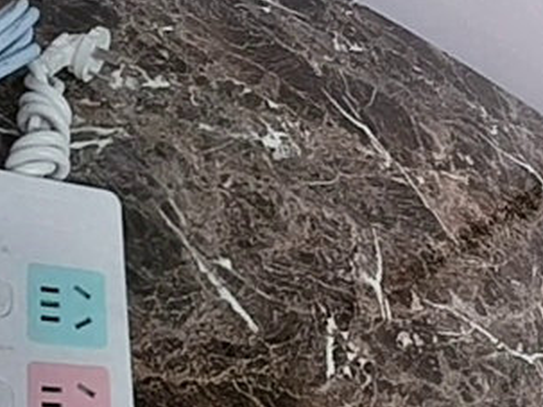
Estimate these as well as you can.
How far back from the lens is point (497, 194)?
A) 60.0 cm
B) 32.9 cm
A
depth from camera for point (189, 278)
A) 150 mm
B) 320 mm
B
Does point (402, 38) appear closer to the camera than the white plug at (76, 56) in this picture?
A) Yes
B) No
B
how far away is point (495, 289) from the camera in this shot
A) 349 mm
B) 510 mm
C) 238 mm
B
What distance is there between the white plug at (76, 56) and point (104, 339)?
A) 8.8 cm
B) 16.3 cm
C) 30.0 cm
B
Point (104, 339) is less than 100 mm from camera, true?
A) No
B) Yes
A
